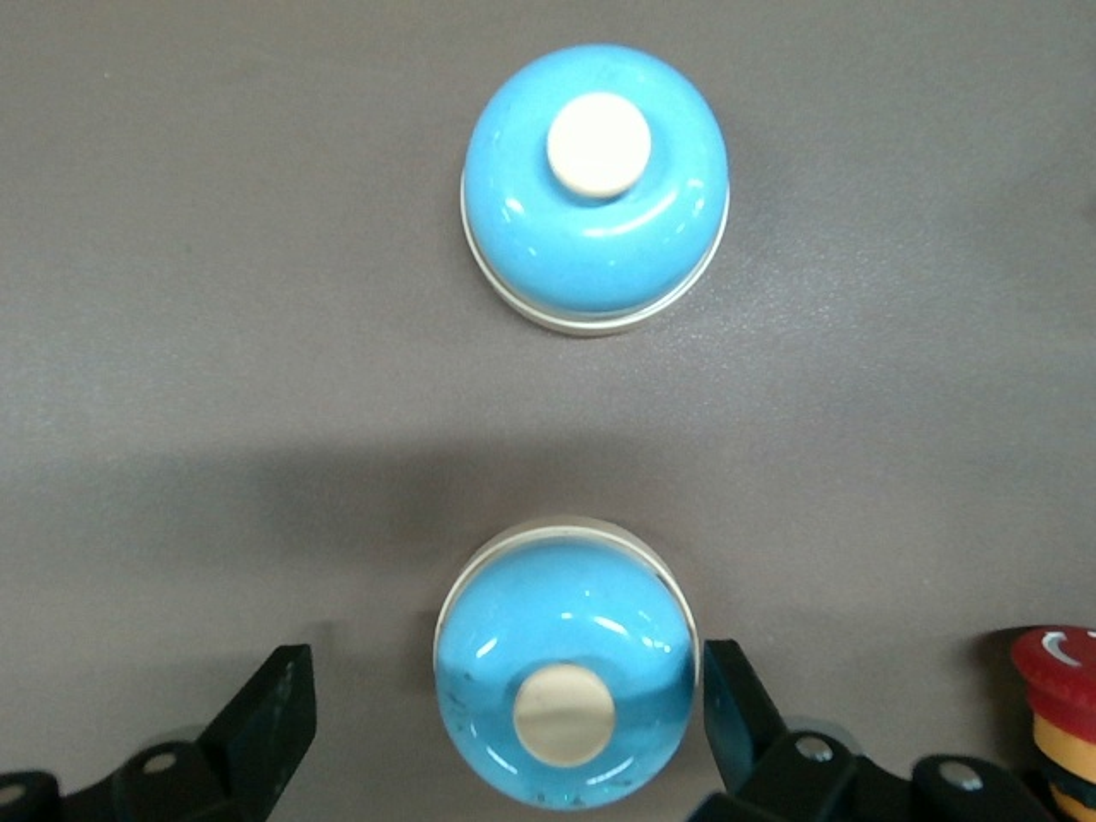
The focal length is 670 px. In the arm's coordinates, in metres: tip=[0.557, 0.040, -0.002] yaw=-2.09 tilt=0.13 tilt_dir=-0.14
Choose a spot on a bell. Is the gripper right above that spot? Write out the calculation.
Bell: at (565, 677)
Going straight down, the gripper lands at: (508, 654)
Offset right in the picture ≈ 0.015 m
Offset up in the picture ≈ 0.006 m (measured in the arm's xy plane; from this camera angle, the point appears below the landing spot)
Picture right, in the arm's axes = (cos(yaw), sin(yaw)) = (cos(-2.09), sin(-2.09)) = (-0.496, -0.868)
Picture up, in the arm's axes = (-sin(yaw), cos(yaw)) = (0.868, -0.496)
Move = offset right · picture right + offset up · picture up = 0.015 · (-0.496, -0.868) + 0.006 · (0.868, -0.496) = (-0.002, -0.016) m
New position = tip + move = (0.557, 0.040) + (-0.002, -0.016) = (0.555, 0.024) m
Distance to move = √((-0.002)² + (-0.016)²) = 0.016 m
Lined up (within 0.02 m)? 0.016 < 0.02, so yes
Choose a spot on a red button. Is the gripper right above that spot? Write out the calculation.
Red button: at (1060, 687)
Going straight down, the gripper lands at: (508, 654)
Offset right in the picture ≈ 0.121 m
Offset up in the picture ≈ -0.002 m
Picture right, in the arm's axes = (cos(yaw), sin(yaw)) = (cos(-2.09), sin(-2.09)) = (-0.496, -0.868)
Picture up, in the arm's axes = (-sin(yaw), cos(yaw)) = (0.868, -0.496)
Move = offset right · picture right + offset up · picture up = 0.121 · (-0.496, -0.868) + (-0.002) · (0.868, -0.496) = (-0.062, -0.104) m
New position = tip + move = (0.557, 0.040) + (-0.062, -0.104) = (0.495, -0.064) m
Distance to move = √((-0.062)² + (-0.104)²) = 0.121 m
Lined up (within 0.02 m)? 0.121 ≥ 0.02, so no
